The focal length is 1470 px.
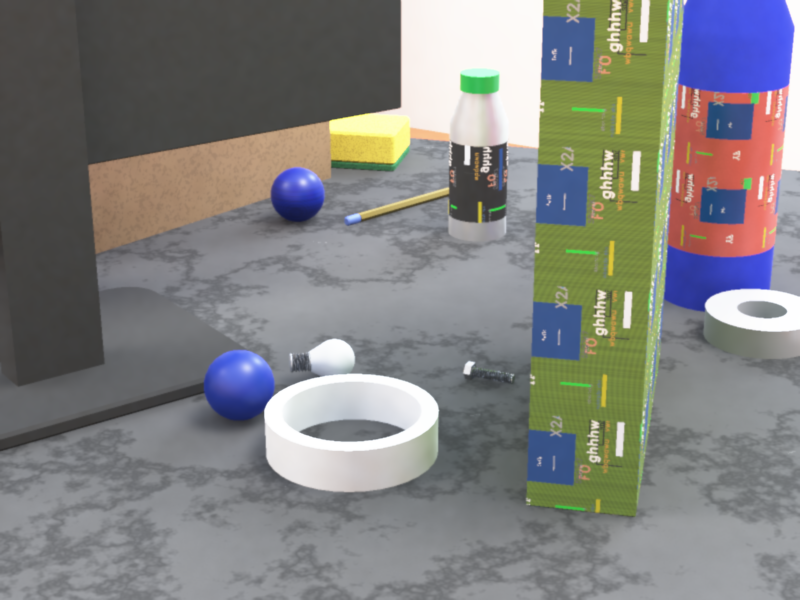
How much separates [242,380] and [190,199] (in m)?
0.374

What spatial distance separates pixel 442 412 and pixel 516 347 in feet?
0.348

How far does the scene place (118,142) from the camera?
34.53 inches

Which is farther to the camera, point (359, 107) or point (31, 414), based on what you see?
point (359, 107)

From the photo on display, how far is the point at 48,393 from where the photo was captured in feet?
2.780

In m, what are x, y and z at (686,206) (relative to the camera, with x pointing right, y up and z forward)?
(0.189, 0.062, 0.971)

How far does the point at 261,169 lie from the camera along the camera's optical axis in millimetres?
1211

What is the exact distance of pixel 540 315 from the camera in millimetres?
706

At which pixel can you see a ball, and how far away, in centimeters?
[297,194], 114.1 centimeters

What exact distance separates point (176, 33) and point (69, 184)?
11.6 centimetres

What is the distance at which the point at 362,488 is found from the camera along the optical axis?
759mm

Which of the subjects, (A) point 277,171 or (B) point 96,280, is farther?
(A) point 277,171

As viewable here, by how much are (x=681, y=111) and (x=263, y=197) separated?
1.307 ft

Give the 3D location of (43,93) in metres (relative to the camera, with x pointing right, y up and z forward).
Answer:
(-0.196, 0.114, 0.811)

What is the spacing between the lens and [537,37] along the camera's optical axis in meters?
3.788

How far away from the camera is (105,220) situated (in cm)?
109.8

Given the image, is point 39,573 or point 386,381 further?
point 386,381

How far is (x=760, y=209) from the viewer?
96.5 centimetres
